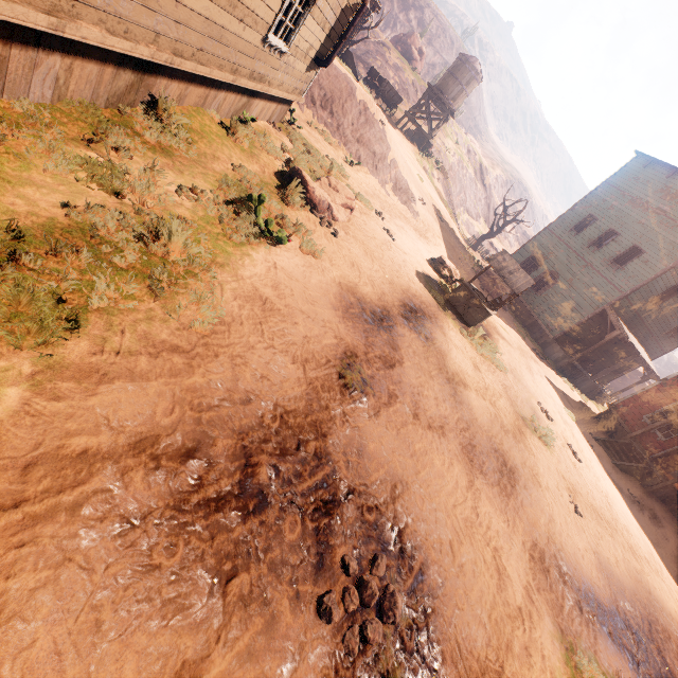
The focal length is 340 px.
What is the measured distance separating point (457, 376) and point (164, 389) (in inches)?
257

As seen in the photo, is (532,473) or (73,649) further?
(532,473)

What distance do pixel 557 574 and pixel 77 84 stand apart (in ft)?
30.9

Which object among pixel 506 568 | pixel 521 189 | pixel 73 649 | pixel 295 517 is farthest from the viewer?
pixel 521 189

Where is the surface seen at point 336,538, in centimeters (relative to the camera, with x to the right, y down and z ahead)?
(-2, 180, 305)

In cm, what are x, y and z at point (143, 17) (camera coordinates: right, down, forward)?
(-237, -390, 411)

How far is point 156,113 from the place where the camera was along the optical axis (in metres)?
5.31

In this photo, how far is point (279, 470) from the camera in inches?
122

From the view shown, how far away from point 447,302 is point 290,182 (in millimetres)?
6721

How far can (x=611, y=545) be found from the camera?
765 cm

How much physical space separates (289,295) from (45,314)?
9.82 ft

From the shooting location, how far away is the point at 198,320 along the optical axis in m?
3.54

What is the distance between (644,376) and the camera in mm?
21156

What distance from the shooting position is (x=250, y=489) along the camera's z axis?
2.79 meters

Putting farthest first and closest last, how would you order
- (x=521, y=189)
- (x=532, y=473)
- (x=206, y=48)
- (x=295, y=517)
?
(x=521, y=189), (x=532, y=473), (x=206, y=48), (x=295, y=517)

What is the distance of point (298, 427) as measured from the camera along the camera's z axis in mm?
3561

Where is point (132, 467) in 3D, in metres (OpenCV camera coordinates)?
(-1.40, 0.87, 2.30)

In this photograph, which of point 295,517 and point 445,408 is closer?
point 295,517

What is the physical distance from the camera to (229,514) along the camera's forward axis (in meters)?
2.56

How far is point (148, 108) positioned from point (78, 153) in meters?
2.19

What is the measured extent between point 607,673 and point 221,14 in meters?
10.8

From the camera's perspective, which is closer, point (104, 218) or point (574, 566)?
point (104, 218)

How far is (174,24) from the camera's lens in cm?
459
